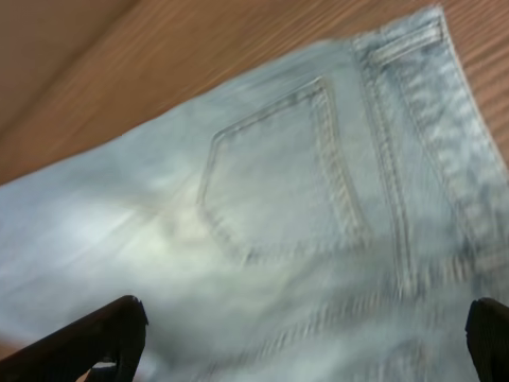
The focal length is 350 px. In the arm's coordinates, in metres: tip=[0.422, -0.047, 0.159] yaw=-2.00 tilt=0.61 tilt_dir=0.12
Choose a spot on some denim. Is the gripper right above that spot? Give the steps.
Denim: at (302, 212)
Going straight down, the gripper lands at: (384, 255)
Gap right in the picture ≈ -0.065 m
Gap up in the picture ≈ 0.031 m
Picture right, in the arm's axes = (cos(yaw), sin(yaw)) = (cos(-2.00), sin(-2.00)) = (-0.416, -0.909)
Picture up, in the arm's axes = (-sin(yaw), cos(yaw)) = (0.909, -0.416)
Move = gap right × picture right + gap up × picture up = -0.065 × (-0.416, -0.909) + 0.031 × (0.909, -0.416) = (0.055, 0.046) m
New position = tip + move = (0.422, -0.047) + (0.055, 0.046) = (0.477, -0.001) m
Length of the move = √(0.055² + 0.046²) = 0.072 m
Lined up (within 0.02 m)? 0.072 ≥ 0.02, so no
